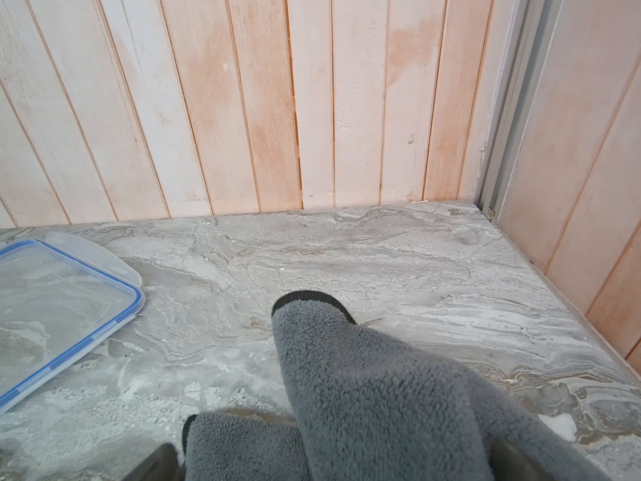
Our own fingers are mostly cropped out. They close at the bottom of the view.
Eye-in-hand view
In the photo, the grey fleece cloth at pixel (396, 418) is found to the right of the gripper.
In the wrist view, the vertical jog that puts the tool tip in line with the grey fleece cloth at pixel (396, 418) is 20 millimeters up.
